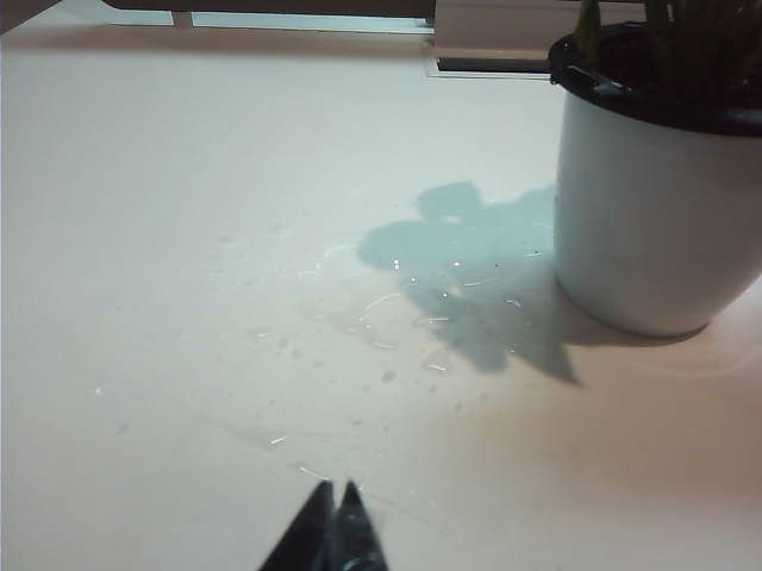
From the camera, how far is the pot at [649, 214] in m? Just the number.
0.234
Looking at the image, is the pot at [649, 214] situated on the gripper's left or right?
right
